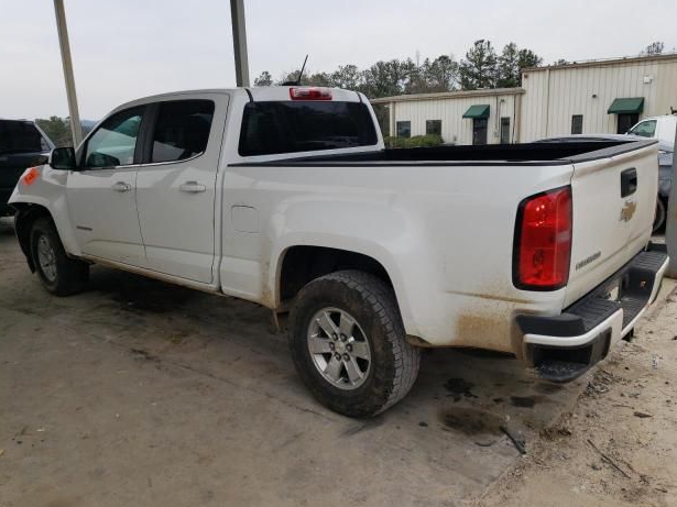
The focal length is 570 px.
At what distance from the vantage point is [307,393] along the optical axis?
348 centimetres

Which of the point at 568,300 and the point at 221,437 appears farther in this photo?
the point at 221,437

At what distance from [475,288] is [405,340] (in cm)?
53

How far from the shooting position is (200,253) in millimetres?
3805

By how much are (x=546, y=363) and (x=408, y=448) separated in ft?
2.77

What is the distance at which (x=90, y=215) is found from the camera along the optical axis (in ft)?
15.7

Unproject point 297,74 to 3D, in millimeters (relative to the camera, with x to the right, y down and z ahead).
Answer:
(-329, -1449, 4626)

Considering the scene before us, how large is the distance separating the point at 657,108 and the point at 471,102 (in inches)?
289

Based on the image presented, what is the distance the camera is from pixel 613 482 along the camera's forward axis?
2.54m

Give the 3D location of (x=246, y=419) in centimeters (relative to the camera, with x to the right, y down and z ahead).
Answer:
(-52, 93, 319)

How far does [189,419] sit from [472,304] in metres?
1.73

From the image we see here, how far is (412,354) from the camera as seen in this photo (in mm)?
2925

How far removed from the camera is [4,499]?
2.55 meters

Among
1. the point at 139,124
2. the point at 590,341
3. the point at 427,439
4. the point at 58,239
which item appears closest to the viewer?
the point at 590,341

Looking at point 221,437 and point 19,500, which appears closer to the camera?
point 19,500

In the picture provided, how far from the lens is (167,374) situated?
380 cm

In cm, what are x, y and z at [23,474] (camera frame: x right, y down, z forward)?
(-150, 106, 273)

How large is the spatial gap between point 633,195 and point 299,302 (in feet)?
6.13

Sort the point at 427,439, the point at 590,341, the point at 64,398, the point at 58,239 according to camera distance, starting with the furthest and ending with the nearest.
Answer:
the point at 58,239 → the point at 64,398 → the point at 427,439 → the point at 590,341

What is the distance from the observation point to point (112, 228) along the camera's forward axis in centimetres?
458

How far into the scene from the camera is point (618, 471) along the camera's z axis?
8.61 feet

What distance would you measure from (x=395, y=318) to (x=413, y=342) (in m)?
0.15

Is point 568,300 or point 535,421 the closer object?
point 568,300
